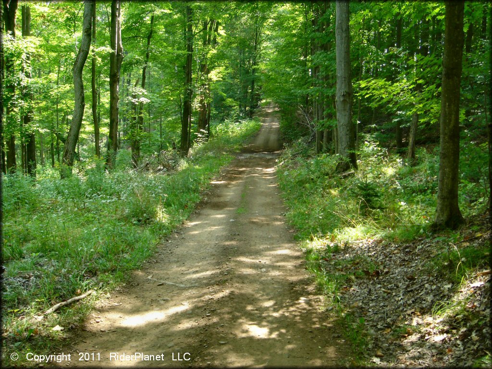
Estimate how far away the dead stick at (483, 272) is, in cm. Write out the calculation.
Edge pixels: (475, 274), (491, 270)
True span: about 21.9 cm
Span in the image = sqrt((491 - 475)^2 + (274 - 270)^2) = 16 px
Focal length: about 310 px
Depth = focal length * true span / span in the image = 310 * 21.9 / 16 = 424.3 cm
